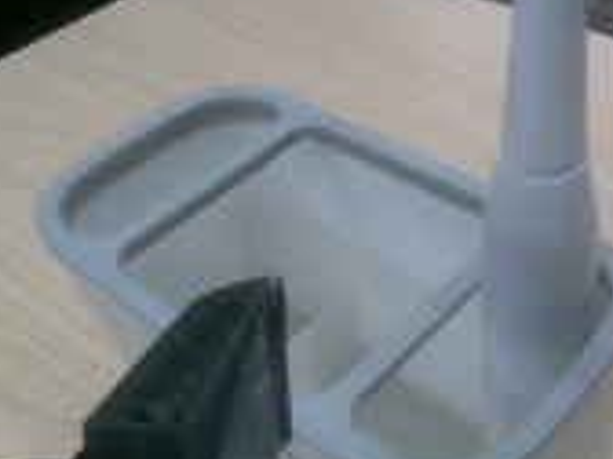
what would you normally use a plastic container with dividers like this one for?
it's normally used for keeping small items sorted and organized.
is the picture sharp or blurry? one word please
blurry
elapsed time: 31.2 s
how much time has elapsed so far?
31.2 seconds have elapsed so far.
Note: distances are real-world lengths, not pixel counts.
How far is it from the spot at pixel <63, 147> over to the spot at pixel <213, 129>? A rough figure will do.
Estimated: 222 mm.
The spot at pixel <322, 453>: more than 220 mm from the lens or not? Yes or no?
no
Tell me the distance between the spot at pixel <322, 453> and the point @ <545, 151>. A rough figure will do.
About 68 mm, straight-line.
How far back from the lens is the point @ <545, 151>? A rough figure will do.
Its depth is about 130 mm.
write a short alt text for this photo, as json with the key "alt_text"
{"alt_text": "a dark gripper finger in front of a pale grey divided container on a light wood-grain surface"}
